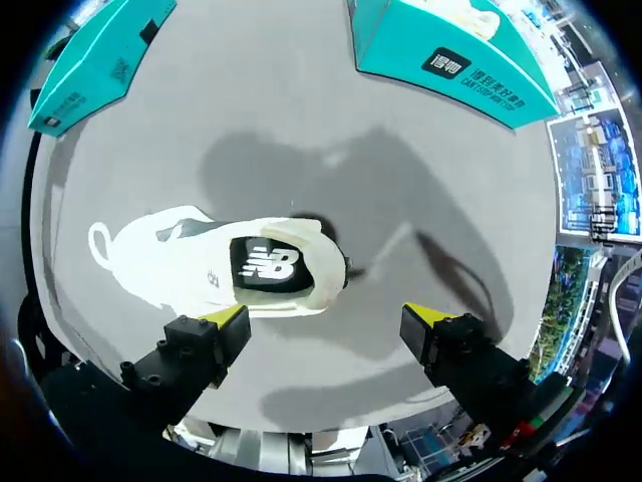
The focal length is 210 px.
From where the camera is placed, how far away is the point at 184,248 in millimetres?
145

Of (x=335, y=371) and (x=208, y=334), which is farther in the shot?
(x=335, y=371)

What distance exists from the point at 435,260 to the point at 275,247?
8.54 inches

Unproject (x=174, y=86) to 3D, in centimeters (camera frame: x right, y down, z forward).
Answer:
(-23.0, -21.8, 20.3)

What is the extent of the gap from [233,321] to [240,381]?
0.254 metres

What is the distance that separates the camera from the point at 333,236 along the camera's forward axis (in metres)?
0.249

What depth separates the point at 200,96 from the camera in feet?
0.699

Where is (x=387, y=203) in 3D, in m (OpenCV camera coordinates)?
(0.077, -0.034, 0.255)

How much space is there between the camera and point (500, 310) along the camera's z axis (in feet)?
0.988

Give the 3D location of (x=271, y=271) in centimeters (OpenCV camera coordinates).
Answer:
(-5.2, 3.9, 19.8)

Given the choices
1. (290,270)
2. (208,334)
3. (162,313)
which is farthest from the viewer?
(162,313)

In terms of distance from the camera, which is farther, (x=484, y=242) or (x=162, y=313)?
(x=484, y=242)

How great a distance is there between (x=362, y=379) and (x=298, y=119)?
14.83 inches

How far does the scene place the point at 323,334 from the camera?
0.836ft

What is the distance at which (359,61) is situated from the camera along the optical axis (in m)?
0.219

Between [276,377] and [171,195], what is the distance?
0.950 feet

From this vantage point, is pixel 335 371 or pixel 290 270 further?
pixel 335 371

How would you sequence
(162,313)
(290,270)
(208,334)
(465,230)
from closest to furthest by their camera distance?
1. (208,334)
2. (290,270)
3. (162,313)
4. (465,230)

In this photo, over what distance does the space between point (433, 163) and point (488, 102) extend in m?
0.179

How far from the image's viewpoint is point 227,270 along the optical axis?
0.147 m

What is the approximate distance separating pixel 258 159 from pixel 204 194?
0.260 ft

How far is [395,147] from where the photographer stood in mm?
252

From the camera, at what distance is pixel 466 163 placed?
26.9 centimetres
